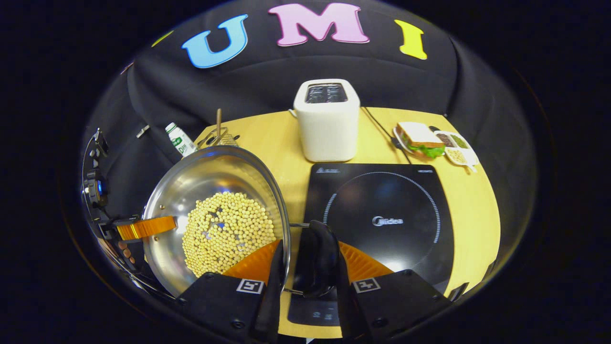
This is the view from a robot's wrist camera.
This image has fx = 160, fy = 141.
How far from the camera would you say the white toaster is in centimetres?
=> 26.5 cm
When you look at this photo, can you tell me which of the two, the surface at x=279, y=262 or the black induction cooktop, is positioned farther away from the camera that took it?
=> The black induction cooktop
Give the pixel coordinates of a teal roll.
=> No teal roll visible
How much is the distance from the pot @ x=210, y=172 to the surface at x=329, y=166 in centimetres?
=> 22.6 cm
